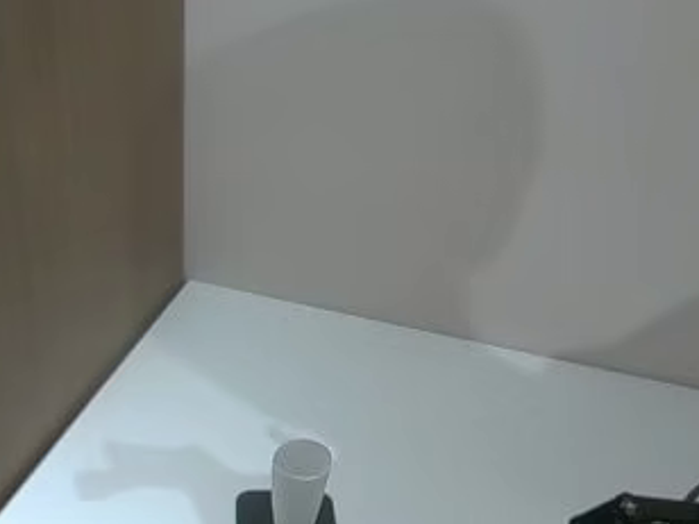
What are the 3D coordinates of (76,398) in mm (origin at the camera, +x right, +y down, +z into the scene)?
(-195, 97, 616)

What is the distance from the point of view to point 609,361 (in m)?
0.748

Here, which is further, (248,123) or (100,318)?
(248,123)

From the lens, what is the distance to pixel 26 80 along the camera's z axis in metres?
0.466

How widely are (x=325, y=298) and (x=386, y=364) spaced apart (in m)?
0.091

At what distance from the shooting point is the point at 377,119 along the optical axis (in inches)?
26.90

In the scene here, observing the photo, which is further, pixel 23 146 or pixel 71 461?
pixel 71 461

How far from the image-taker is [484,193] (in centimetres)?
69.6

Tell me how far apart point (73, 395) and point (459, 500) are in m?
0.275

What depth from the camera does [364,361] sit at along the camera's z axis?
72.0cm

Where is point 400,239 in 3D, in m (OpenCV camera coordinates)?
(0.040, -0.017, 0.731)

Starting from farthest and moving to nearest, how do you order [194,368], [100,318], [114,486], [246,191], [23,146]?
[246,191]
[194,368]
[100,318]
[114,486]
[23,146]

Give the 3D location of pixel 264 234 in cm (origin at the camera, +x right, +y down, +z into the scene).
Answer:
(-7.3, -2.2, 75.6)

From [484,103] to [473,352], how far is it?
21.0 centimetres

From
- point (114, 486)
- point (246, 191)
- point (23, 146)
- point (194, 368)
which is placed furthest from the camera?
point (246, 191)

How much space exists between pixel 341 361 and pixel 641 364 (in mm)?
242

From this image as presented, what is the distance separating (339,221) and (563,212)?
173 mm

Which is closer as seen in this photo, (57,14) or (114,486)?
(57,14)

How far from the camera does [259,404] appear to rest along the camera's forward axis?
655mm

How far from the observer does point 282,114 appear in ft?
2.290

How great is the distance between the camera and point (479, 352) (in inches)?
29.68

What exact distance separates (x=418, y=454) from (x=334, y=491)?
2.94 inches

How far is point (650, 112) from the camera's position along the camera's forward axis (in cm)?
64.0
